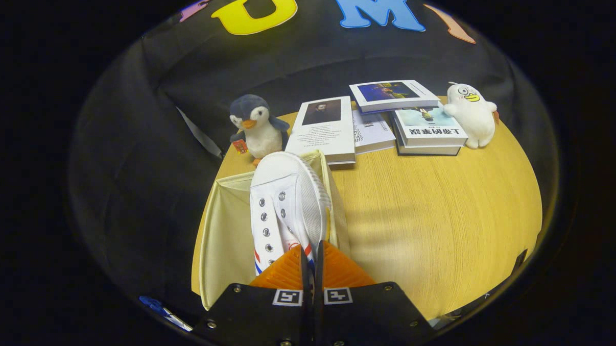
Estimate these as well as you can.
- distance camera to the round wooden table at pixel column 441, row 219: 23.9 centimeters.
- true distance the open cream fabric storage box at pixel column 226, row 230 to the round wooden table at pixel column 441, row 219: 40.0 centimeters.
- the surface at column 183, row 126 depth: 70.5 centimeters.
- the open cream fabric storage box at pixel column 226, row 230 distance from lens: 24.7 centimeters.
